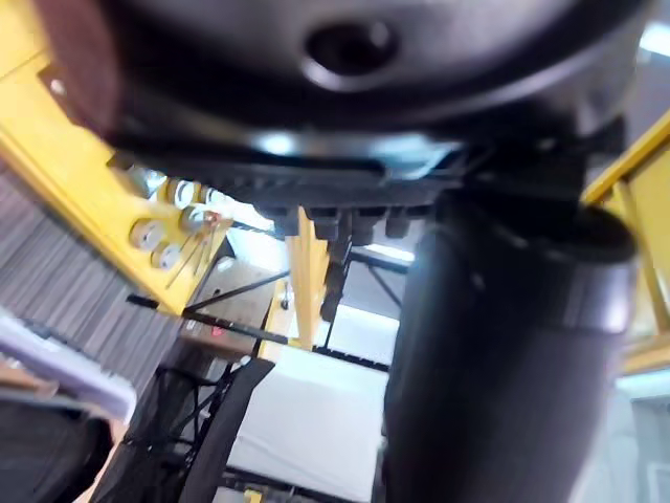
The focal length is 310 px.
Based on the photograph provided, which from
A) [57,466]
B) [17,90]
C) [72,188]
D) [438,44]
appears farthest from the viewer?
[72,188]

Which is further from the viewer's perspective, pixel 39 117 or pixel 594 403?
pixel 39 117

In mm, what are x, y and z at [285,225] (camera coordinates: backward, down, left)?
(-101, -14, 21)

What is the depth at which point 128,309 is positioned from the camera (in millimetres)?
1331

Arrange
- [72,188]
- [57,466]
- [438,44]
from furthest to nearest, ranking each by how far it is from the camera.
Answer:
1. [72,188]
2. [57,466]
3. [438,44]

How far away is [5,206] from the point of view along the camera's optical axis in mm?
753

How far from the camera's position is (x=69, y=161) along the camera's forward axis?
654 mm

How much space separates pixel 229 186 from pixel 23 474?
1.518 ft

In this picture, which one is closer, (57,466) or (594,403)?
(594,403)

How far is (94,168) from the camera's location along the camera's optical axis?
713mm

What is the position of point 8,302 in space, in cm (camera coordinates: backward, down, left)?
(-81.0, 9.0, 90.3)

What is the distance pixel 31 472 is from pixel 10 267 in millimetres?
752

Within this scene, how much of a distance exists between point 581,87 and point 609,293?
0.089 ft

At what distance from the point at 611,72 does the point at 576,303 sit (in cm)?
3.0

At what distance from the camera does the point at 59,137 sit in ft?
2.020

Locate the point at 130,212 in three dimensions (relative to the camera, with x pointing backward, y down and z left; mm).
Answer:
(-843, -152, 591)

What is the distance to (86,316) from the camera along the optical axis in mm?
1108

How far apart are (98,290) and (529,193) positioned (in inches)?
56.83

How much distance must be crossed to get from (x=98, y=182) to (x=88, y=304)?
597 millimetres

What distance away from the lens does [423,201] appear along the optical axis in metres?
0.066

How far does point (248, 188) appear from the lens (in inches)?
2.43

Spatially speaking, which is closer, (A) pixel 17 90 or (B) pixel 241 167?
(B) pixel 241 167

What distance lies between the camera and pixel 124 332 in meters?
1.344
